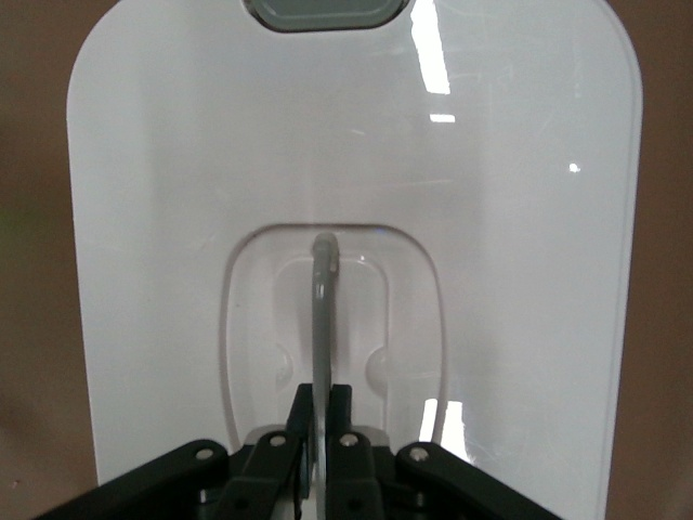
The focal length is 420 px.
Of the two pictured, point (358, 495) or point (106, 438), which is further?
point (106, 438)

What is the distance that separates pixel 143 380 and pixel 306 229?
0.332 ft

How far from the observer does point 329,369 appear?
0.161 m

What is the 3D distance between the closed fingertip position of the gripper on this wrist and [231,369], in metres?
0.050

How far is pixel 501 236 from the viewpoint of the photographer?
0.526ft

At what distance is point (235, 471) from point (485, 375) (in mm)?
105

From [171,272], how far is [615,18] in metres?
0.194

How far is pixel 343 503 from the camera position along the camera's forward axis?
86 millimetres

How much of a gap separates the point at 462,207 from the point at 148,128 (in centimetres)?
13.0

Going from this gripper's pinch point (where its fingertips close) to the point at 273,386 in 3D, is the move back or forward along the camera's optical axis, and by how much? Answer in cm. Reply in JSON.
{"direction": "forward", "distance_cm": 2.1}

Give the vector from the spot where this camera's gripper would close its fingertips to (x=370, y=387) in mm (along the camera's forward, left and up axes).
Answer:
(15, -19, 10)

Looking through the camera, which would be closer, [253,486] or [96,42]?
[253,486]

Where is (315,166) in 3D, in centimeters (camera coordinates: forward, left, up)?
(16.5, 1.3, 3.9)

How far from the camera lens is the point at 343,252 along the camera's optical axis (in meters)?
0.173

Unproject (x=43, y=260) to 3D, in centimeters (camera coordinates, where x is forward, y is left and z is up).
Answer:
(53.2, 39.1, 0.5)

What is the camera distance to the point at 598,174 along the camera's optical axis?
153 millimetres

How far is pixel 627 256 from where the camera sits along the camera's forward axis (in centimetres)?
33.1

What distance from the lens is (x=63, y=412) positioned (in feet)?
1.848

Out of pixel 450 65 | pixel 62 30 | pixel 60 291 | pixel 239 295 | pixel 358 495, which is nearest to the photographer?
pixel 358 495

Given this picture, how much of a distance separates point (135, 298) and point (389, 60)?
0.143 meters

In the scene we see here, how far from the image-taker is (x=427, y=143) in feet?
0.516

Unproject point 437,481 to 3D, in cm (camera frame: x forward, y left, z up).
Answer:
(9.9, -2.1, -5.2)

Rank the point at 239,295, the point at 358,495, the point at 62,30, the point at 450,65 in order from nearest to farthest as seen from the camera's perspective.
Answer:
the point at 358,495, the point at 450,65, the point at 239,295, the point at 62,30

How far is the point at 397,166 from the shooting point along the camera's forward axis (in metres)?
0.160

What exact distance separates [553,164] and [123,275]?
181 millimetres

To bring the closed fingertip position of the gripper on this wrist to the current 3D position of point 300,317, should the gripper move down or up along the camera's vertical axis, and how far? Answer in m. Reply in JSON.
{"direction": "up", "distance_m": 0.040}

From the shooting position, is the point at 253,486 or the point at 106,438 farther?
the point at 106,438
